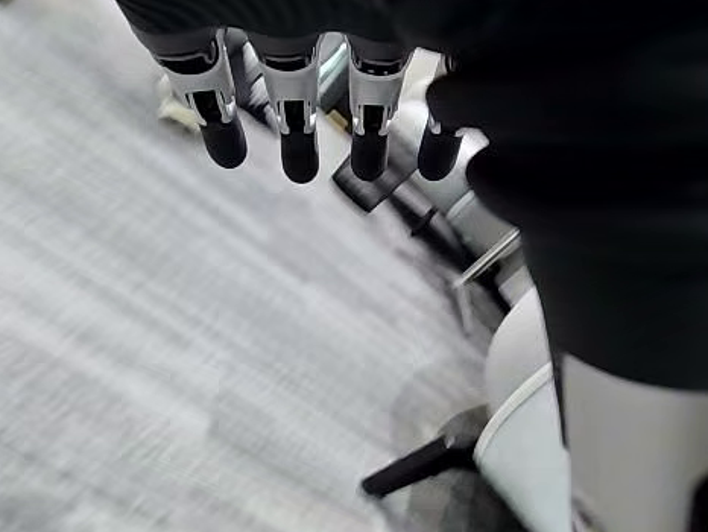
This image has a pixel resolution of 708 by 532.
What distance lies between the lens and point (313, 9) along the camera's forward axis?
77 mm

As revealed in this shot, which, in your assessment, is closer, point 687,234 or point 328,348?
point 687,234

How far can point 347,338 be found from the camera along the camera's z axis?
803 millimetres

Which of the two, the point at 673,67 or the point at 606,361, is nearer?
the point at 673,67

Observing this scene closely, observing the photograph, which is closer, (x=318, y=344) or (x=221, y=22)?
(x=221, y=22)

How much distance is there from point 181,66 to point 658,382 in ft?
0.405

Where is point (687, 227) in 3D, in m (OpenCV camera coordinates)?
(0.037, -0.004, 0.056)

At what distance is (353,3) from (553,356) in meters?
0.066

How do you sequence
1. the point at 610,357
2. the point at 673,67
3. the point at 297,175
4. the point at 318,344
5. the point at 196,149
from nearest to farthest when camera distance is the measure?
the point at 673,67 < the point at 610,357 < the point at 297,175 < the point at 318,344 < the point at 196,149

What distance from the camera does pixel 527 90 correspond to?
2.28 inches

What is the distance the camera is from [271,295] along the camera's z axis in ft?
2.355

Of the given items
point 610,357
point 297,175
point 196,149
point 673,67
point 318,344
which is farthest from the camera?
point 196,149

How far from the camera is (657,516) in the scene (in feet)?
0.267

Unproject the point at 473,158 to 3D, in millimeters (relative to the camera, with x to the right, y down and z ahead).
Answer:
(18, -16, 73)

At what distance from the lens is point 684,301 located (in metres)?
0.063

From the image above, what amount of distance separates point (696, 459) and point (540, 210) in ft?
0.153

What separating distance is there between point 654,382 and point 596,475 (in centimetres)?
2.5

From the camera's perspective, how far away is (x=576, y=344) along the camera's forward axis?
75 mm

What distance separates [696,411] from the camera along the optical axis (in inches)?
2.78

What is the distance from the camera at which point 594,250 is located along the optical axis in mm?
63

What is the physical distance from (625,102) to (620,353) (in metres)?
0.036

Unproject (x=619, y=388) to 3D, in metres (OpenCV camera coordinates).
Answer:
(0.040, 0.018, 0.074)
